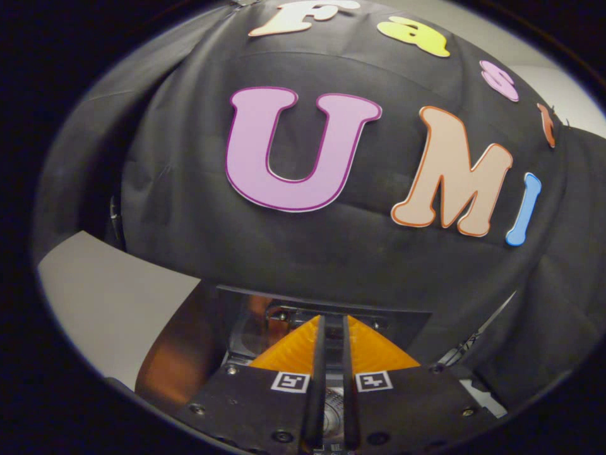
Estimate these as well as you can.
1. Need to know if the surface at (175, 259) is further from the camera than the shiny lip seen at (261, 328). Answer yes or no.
yes
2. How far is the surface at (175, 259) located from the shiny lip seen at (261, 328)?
381 mm
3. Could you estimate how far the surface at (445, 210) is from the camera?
370 mm
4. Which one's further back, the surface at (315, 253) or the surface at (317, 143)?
the surface at (315, 253)
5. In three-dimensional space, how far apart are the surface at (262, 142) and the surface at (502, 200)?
610 mm
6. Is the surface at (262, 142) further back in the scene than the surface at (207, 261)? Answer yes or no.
no
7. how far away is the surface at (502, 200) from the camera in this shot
350 mm
